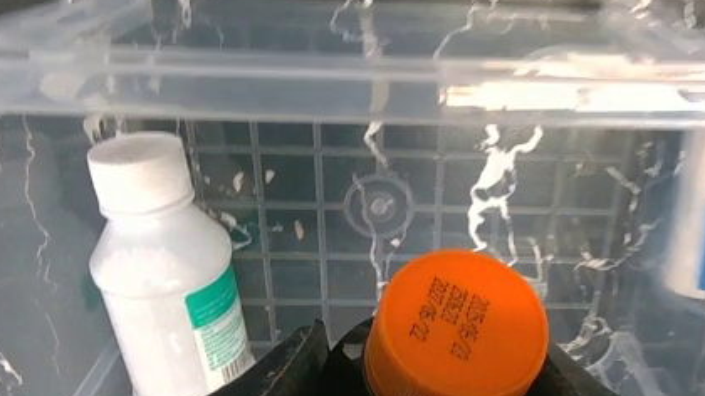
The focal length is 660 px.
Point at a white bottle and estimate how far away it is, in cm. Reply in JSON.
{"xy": [163, 267], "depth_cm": 21.6}
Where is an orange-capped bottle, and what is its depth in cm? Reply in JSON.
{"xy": [462, 339], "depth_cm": 10.5}
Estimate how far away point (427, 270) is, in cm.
11.0
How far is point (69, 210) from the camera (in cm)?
24.3
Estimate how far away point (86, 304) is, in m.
0.265
